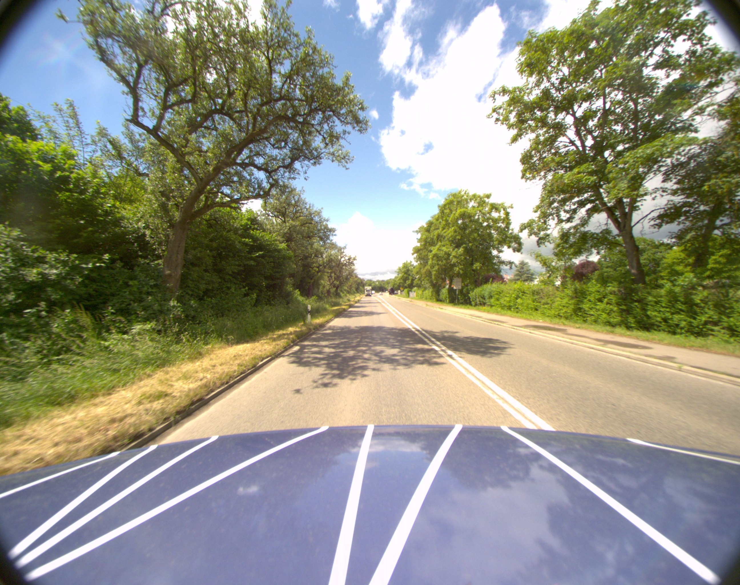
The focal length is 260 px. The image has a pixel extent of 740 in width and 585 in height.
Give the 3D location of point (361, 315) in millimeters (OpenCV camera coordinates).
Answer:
(-712, 1493, 19259)

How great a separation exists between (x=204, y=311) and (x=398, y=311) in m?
13.7

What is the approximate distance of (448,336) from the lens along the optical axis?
9558mm

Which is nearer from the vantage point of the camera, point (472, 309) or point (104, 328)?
point (104, 328)

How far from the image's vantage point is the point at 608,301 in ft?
35.9

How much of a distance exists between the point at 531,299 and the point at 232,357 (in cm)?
1669

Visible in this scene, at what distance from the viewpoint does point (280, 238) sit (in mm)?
19675

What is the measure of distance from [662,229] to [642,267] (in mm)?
1592

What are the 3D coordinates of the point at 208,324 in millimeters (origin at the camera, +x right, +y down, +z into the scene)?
(-6093, 1064, 9713)

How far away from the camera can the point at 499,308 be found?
20.1 meters

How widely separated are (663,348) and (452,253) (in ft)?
63.0

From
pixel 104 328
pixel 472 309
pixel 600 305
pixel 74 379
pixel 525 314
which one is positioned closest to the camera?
pixel 74 379

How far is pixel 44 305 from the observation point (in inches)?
235

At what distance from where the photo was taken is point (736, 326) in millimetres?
7121

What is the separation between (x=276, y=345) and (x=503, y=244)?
92.3 feet

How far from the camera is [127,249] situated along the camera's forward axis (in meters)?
8.29

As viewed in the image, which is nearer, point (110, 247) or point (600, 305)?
point (110, 247)

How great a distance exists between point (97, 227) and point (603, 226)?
21393 mm

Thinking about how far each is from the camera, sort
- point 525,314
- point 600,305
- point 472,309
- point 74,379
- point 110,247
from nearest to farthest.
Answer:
point 74,379
point 110,247
point 600,305
point 525,314
point 472,309

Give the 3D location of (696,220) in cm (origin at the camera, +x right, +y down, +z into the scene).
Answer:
(1224, -282, 978)

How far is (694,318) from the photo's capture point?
317 inches

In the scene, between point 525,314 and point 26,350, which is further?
point 525,314

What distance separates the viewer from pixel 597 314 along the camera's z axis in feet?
37.1
